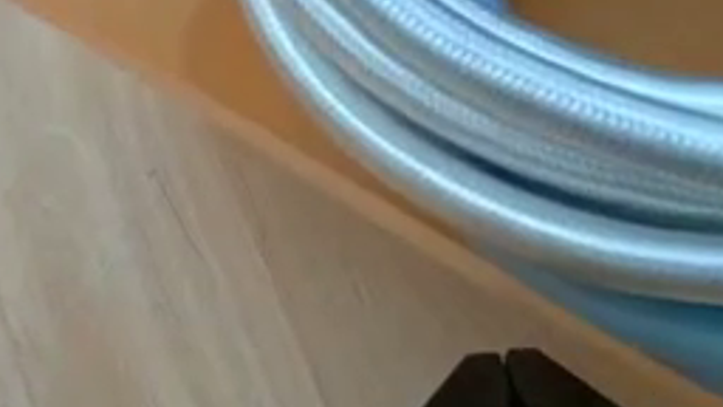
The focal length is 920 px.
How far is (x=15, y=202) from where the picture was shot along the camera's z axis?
0.16m

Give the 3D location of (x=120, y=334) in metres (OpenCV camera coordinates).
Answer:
(-0.038, 0.021, 0.148)

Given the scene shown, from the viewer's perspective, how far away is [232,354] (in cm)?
14.3

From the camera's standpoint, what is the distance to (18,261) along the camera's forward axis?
156 millimetres

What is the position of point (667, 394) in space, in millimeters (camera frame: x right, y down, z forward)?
(43, 27, 126)

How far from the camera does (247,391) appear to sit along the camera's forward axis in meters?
0.14

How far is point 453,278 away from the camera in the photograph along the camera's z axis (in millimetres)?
138

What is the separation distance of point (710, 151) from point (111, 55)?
0.11m

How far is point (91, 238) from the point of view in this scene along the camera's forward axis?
154mm

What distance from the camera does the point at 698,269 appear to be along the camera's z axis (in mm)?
88

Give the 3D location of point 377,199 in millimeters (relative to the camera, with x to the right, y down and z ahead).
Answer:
(3, -1, 145)

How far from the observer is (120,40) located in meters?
0.17

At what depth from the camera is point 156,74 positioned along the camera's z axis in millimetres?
161
